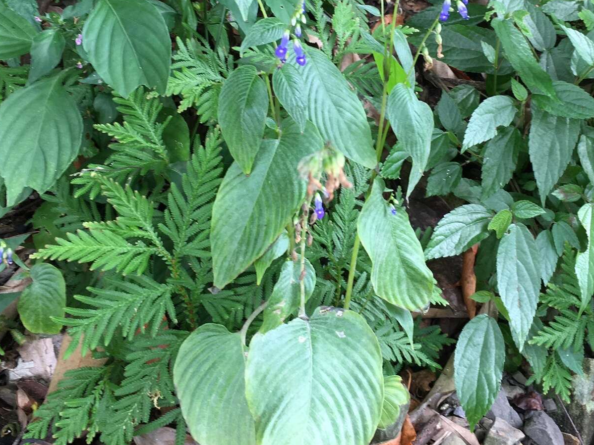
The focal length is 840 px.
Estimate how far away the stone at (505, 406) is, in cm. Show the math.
Edges: (488, 412), (522, 425)
Physical size ≈ 2.6 cm
Apparent size = √((522 − 488)² + (425 − 412)²) = 36 px
Distance from the camera = focal length × physical size ÷ apparent size = 840 × 2.6 ÷ 36 = 60.7 cm
